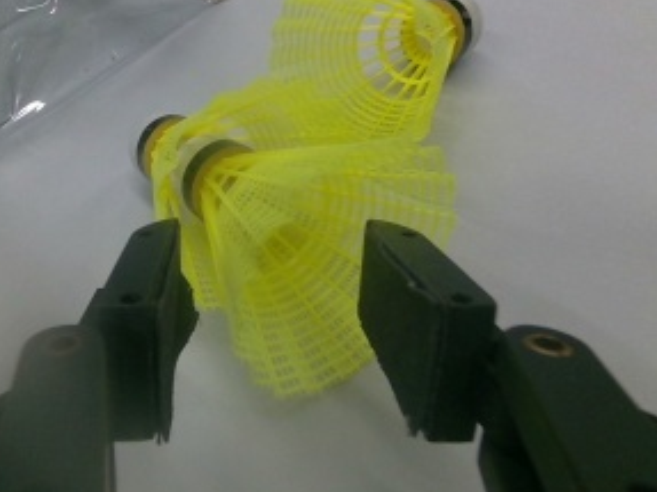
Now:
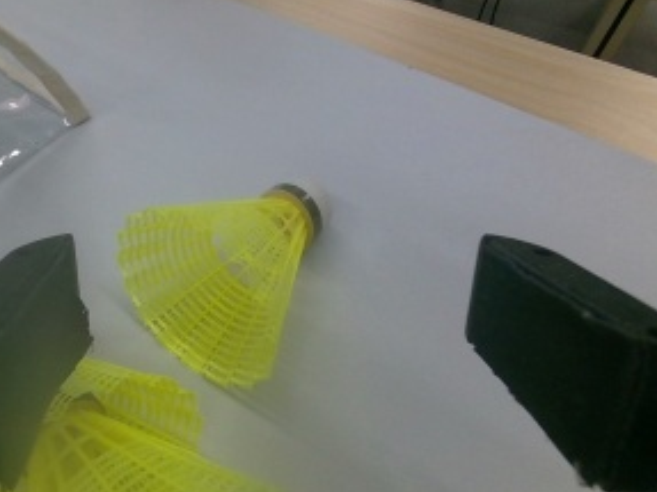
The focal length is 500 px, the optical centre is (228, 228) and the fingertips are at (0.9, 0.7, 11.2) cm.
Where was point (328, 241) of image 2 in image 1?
[475, 64]
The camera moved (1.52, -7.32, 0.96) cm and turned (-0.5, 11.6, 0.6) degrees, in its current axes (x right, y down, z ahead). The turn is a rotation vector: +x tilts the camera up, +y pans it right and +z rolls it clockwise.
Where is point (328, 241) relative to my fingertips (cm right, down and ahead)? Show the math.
Match in image 1: (475, 64)
Lens distortion: small
Without the rotation = (475, 64) rotated by (0.5, -11.6, -0.6) degrees = (358, 69)
Parallax in y = 69 - 241 = -172 px
Pixels from centre = 69 - 228 = -159 px
Depth = (focal length * move down - pixels from centre * move ahead) / parallax = (500 * (-7.32) - (-159) * 0.96) / (-172) = (-3660 - (-152.64)) / (-172) = -3507.36 / (-172) = 20.4 cm
Right of the camera = (x - centre x) * depth / focal length = (328 - 228) * 20.4 / 500 = 4.1 cm
Down from the camera = (y - centre y) * depth / focal length = (241 - 228) * 20.4 / 500 = 0.5 cm
From the fingertips = (right, down, depth) - fingertips = (4.1, 0.5, 20.4) - (0.9, 0.7, 11.2) = (3.2, -0.2, 9.2) cm
Would the fingertips close on that exact spot? no
